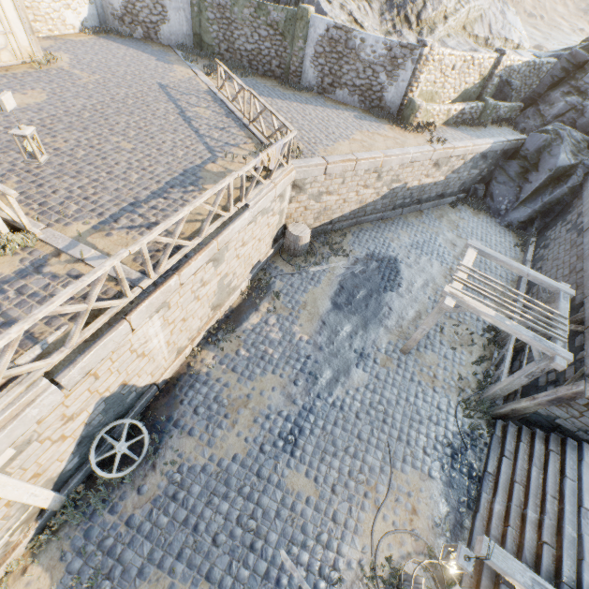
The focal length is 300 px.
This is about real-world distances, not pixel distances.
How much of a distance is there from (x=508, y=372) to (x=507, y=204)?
1155 centimetres

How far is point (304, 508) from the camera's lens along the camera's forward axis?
6.94 meters

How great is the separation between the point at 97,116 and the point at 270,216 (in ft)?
23.5

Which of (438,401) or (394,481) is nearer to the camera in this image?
(394,481)

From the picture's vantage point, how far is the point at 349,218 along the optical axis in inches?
559

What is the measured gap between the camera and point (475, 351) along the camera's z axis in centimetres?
1076

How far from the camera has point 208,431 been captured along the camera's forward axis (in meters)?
7.67

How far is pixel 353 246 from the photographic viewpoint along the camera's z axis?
44.5ft

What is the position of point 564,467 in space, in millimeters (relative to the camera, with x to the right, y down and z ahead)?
(6729, 4327, 7451)

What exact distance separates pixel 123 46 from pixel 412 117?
16.0m

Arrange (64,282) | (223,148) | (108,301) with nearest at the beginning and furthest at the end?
(108,301) → (64,282) → (223,148)

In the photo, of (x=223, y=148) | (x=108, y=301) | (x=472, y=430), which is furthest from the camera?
(x=223, y=148)

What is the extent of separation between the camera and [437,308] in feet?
27.5

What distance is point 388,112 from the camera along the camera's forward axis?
1551 centimetres

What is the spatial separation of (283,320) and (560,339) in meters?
7.59

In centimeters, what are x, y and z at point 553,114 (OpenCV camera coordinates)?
(1392, -965, 1613)

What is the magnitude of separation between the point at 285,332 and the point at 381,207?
28.6 ft

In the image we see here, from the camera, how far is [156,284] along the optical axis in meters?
6.33

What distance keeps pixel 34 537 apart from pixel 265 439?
15.7ft

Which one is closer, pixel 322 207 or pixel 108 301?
pixel 108 301

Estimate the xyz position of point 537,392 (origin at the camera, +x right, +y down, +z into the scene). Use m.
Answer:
(6.68, 2.70, 8.21)

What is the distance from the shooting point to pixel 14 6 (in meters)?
11.7

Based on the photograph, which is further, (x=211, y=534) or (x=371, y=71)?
(x=371, y=71)
